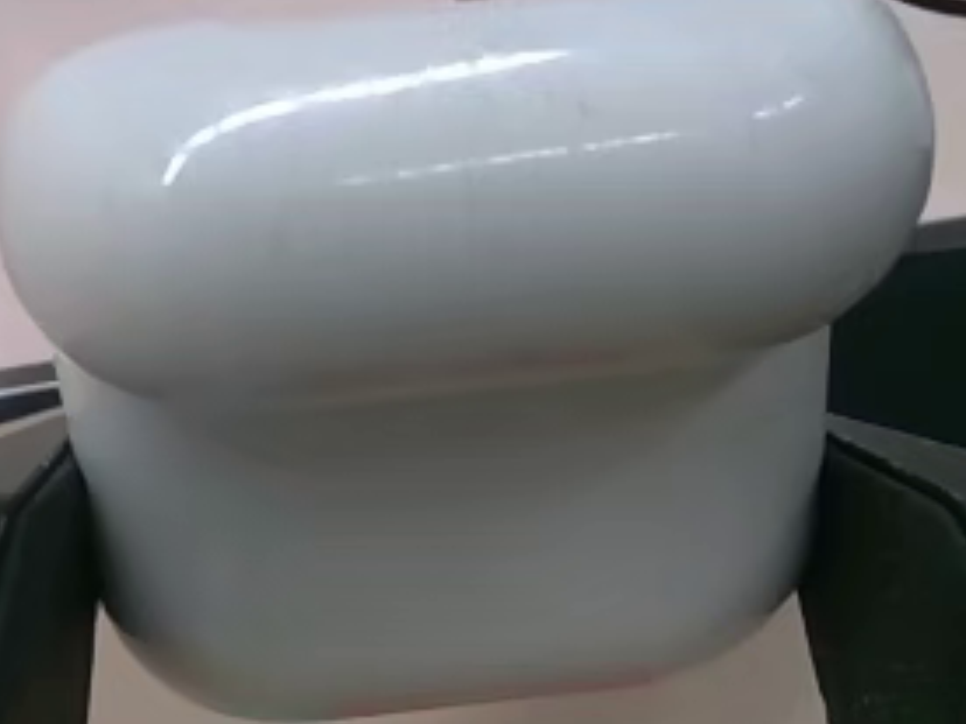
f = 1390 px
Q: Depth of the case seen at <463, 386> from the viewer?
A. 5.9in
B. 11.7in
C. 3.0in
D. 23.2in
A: C.
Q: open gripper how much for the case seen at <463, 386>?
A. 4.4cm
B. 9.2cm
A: A.
